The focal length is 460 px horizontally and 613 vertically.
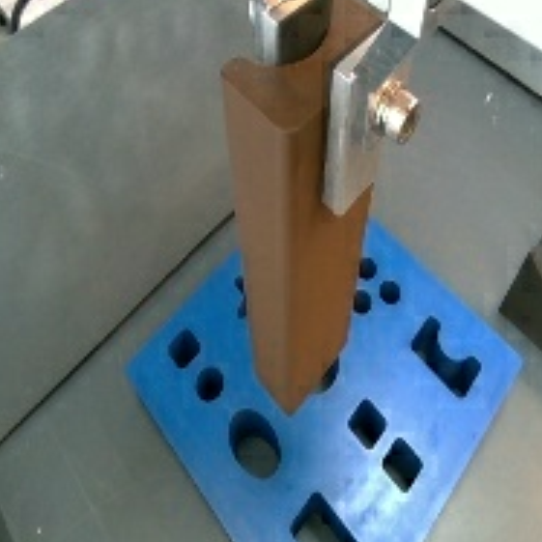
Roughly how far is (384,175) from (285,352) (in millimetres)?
349

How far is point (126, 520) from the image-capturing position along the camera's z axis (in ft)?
1.216

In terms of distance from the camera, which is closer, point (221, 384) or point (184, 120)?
point (221, 384)

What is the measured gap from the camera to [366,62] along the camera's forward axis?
0.369 feet

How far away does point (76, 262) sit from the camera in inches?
15.63

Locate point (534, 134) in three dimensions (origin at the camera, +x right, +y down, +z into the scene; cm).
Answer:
(31.3, -12.1, 51.9)

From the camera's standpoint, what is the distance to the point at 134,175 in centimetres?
41.4

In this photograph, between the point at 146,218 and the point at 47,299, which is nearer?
the point at 47,299

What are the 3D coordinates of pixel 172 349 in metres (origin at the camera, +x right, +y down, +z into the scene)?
(-0.081, 0.048, 0.380)

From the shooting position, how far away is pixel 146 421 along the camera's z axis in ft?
1.324

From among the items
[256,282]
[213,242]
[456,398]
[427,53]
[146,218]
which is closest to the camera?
[256,282]

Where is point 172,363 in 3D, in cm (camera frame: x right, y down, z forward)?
(-7.9, 5.6, 37.0)

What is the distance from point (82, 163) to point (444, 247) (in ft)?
1.141

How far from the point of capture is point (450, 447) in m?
0.329

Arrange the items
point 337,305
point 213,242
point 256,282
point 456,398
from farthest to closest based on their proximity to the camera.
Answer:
1. point 213,242
2. point 456,398
3. point 337,305
4. point 256,282

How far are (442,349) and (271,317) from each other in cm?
22.6

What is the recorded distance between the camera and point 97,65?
36.6 centimetres

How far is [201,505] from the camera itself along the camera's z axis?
372 millimetres

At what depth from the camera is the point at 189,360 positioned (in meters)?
0.405

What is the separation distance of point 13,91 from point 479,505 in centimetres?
42.5

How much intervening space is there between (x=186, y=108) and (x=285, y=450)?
25.2cm

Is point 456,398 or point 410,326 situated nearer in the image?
point 456,398

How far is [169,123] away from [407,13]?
35.5 cm
